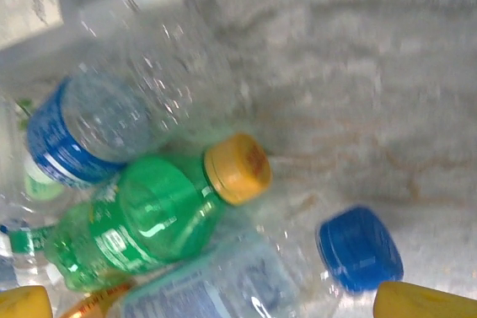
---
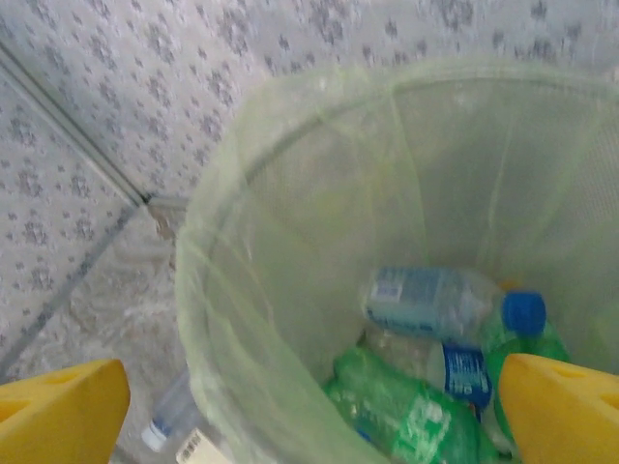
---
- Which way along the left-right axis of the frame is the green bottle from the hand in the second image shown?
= right
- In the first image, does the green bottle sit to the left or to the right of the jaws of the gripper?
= left
